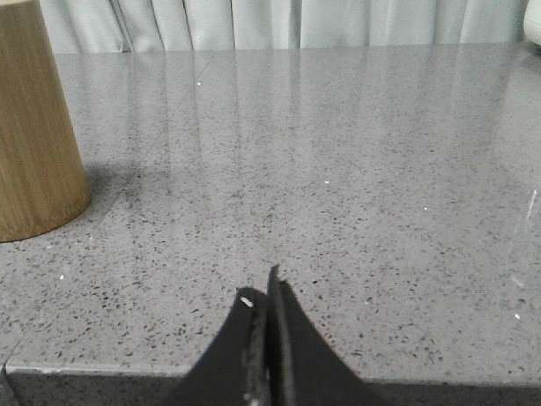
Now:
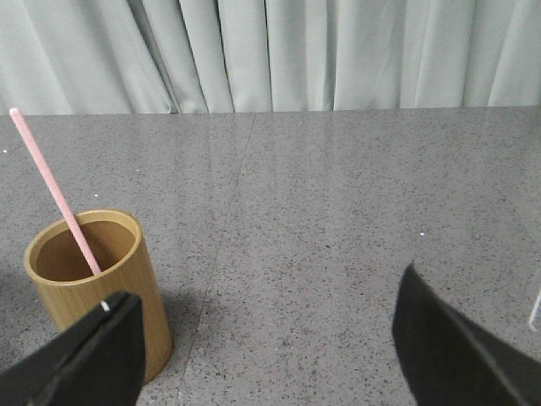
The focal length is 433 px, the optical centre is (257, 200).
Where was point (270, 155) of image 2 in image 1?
[229, 74]
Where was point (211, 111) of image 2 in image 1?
[168, 49]
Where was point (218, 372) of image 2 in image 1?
[145, 220]
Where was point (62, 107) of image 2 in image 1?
hidden
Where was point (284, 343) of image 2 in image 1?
[233, 196]
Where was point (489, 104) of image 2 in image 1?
[461, 41]
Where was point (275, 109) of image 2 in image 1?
[237, 46]
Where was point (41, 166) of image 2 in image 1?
out of view
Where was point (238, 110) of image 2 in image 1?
[197, 48]
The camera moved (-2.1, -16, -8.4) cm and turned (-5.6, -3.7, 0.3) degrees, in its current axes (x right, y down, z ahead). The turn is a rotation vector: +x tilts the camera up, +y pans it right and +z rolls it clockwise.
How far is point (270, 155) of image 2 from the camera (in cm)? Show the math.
Same point in image 1: (229, 74)
Lens distortion: small
Corrected for the turn = (229, 74) rotated by (5.6, 3.7, -0.3) degrees = (256, 27)
Shift in y = 27 − 155 = -128 px
Pixels from centre = 27 − 200 = -173 px
Depth = (focal length × move down − pixels from centre × move ahead) ÷ shift = (433 × (-16) − (-173) × (-8.4)) ÷ (-128) = (-6928 − 1453.2) ÷ (-128) = -8381.2 ÷ (-128) = 65.5 cm
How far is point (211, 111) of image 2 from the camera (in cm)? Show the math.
Same point in image 1: (168, 49)
Lens distortion: small
Corrected for the turn = (168, 49) rotated by (5.6, 3.7, -0.3) degrees = (193, 2)
Shift in y = 2 − 111 = -109 px
Pixels from centre = 2 − 200 = -198 px
Depth = (focal length × move down − pixels from centre × move ahead) ÷ shift = (433 × (-16) − (-198) × (-8.4)) ÷ (-109) = (-6928 − 1663.2) ÷ (-109) = -8591.2 ÷ (-109) = 78.8 cm
